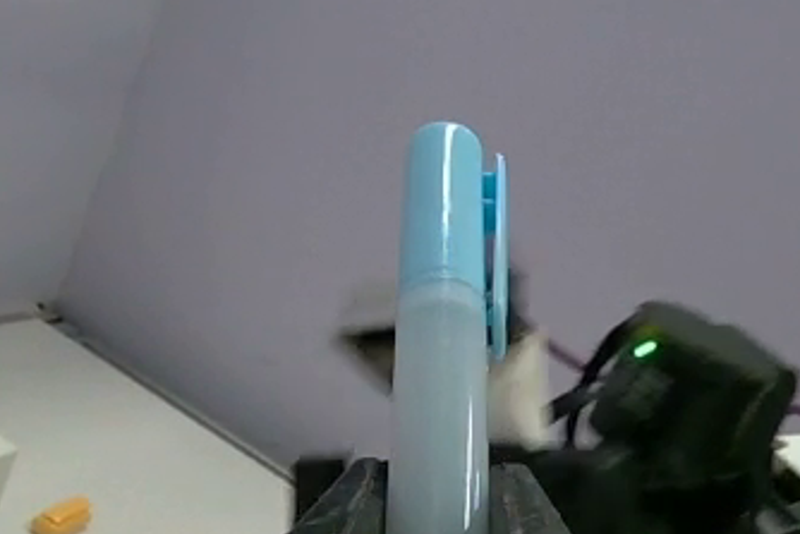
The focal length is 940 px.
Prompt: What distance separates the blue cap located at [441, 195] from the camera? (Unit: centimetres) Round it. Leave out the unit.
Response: 16

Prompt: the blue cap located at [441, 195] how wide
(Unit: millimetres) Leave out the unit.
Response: 13

